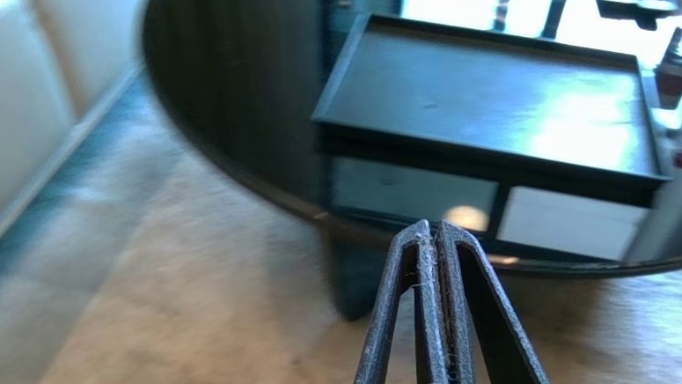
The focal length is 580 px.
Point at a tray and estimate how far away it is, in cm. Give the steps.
Location: (491, 106)
Edge pixels: (329, 79), (654, 132)
Apparent size = √((654 - 329)² + (132 - 79)²) = 329 px
Actual size ≈ 36.2 cm
Distance from the camera = focal length × actual size / apparent size = 580 × 36.2 / 329 = 63.8 cm
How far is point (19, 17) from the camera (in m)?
0.882
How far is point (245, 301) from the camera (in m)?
0.985
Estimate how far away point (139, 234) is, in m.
1.072
